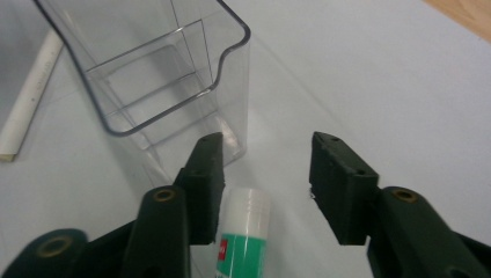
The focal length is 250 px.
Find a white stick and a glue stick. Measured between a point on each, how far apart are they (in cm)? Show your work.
White stick: pixel (15, 126), depth ~ 17.8 cm
Glue stick: pixel (244, 231), depth ~ 13.1 cm
Difference in the image plane ~ 17.3 cm
Depth difference = 17.8 - 13.1 = 4.7 cm
Total distance = sqrt(difference in the image plane**2 + depth difference**2) = sqrt(17.3**2 + 4.7**2) = 17.9 cm
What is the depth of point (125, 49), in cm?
22.3
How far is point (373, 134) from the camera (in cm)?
18.3
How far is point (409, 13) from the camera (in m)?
0.240
